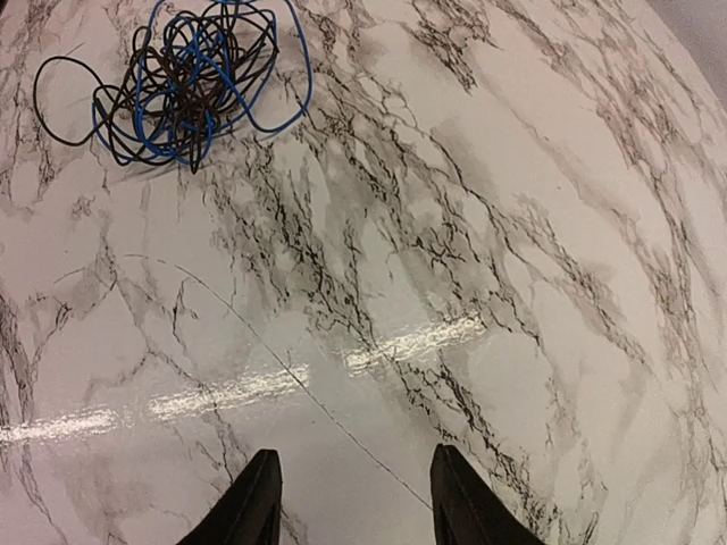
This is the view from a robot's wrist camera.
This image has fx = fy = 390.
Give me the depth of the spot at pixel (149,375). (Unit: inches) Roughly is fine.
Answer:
6 in.
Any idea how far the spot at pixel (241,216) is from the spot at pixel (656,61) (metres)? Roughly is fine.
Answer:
0.38 m.
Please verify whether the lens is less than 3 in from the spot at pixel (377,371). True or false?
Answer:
False.
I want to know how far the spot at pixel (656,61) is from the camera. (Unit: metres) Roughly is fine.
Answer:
0.25 m.
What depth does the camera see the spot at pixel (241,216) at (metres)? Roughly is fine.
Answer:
0.18 m.
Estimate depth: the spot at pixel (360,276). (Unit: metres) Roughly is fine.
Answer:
0.18 m.
